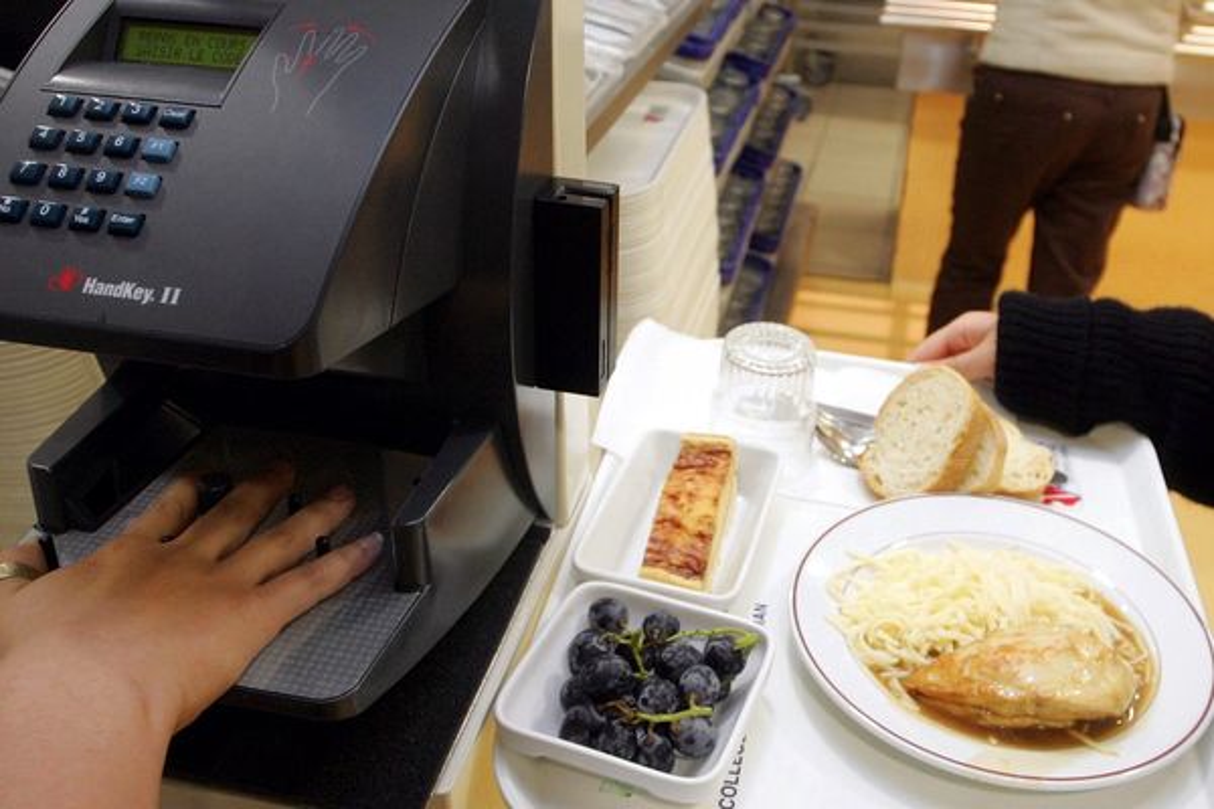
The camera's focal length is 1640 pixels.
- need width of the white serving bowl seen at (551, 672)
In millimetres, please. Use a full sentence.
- Width-wise, the white serving bowl seen at (551, 672) comes in at 130 millimetres.
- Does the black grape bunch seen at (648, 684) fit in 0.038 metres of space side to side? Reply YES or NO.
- NO
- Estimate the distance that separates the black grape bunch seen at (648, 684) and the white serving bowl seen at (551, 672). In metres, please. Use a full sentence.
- The Euclidean distance from the black grape bunch seen at (648, 684) to the white serving bowl seen at (551, 672) measures 0.06 metres.
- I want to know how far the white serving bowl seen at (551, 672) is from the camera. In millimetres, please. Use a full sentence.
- In camera coordinates, the white serving bowl seen at (551, 672) has a depth of 873 millimetres.
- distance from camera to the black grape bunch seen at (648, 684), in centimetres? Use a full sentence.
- The range from the camera to the black grape bunch seen at (648, 684) is 83 centimetres.
